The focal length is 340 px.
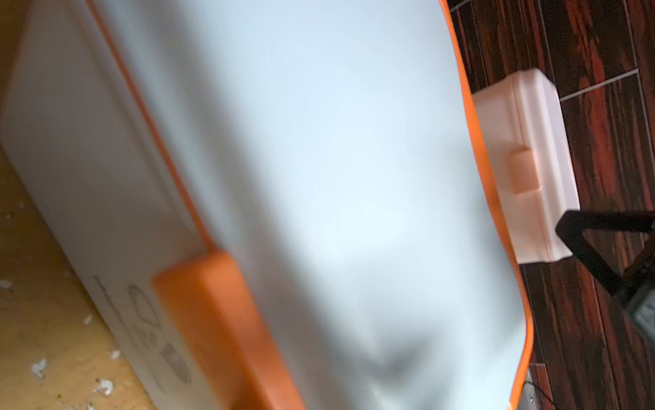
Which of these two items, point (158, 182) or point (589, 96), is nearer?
point (158, 182)

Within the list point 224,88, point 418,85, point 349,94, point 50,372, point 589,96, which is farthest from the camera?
point 589,96

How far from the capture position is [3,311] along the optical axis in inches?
6.31

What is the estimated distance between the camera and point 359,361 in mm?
81

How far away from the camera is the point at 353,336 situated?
3.21 inches

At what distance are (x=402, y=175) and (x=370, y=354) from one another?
0.05 meters

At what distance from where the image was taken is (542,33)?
55.5 cm

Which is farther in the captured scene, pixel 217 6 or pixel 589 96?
pixel 589 96

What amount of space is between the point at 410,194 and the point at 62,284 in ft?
0.54

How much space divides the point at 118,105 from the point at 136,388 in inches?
5.86

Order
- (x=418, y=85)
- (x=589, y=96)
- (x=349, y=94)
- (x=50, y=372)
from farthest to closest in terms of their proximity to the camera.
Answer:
(x=589, y=96), (x=50, y=372), (x=418, y=85), (x=349, y=94)

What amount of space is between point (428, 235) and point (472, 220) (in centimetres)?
4.0

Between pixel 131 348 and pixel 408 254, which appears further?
pixel 131 348

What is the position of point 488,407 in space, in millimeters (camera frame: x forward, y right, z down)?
(119, 63, 74)

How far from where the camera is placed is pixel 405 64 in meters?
0.12

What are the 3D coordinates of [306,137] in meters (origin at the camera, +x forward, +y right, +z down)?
(0.084, -0.004, -0.014)

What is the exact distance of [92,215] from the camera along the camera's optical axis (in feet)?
0.44

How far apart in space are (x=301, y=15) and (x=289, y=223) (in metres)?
0.05

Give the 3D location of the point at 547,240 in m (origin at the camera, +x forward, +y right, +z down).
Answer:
(0.361, 0.257, 0.038)

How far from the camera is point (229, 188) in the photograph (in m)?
0.08

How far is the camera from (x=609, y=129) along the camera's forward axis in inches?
19.31

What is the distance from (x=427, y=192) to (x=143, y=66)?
8.4cm

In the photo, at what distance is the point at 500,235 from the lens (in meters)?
0.16
